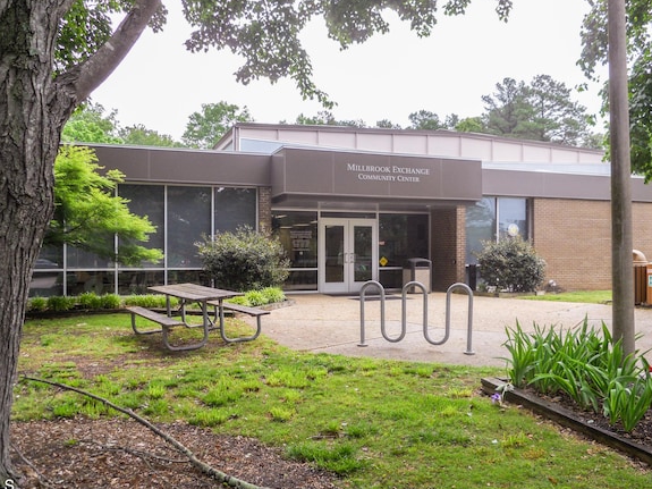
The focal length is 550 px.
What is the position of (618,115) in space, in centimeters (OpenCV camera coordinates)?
(248, -109, 462)

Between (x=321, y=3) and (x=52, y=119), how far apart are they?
6392 mm

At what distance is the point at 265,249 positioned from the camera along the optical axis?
45.0 ft

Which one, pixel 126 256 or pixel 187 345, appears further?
pixel 126 256

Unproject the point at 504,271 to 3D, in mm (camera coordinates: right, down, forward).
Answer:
(5328, 814, 16450)

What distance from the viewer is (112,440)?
3997 millimetres

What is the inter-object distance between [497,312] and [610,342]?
7.16 meters

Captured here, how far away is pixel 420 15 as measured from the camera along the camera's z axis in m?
8.48

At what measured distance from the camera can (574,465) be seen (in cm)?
349

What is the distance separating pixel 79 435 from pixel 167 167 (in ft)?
37.0

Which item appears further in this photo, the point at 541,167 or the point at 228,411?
the point at 541,167

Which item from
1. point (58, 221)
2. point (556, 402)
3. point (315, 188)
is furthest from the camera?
point (315, 188)

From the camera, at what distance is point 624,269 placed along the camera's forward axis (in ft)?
14.8

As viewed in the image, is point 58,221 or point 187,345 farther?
point 58,221

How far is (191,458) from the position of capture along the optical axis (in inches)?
140

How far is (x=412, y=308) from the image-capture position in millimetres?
12703

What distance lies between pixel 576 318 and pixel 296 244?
8.47m

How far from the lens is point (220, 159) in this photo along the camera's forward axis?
15043 millimetres

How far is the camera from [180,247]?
49.1ft

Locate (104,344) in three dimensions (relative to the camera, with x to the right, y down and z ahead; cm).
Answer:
(-312, 141, 787)

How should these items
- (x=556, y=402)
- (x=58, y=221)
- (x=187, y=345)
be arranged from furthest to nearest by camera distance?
(x=58, y=221) > (x=187, y=345) > (x=556, y=402)

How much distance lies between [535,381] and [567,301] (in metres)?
10.8

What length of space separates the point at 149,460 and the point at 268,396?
1608 mm
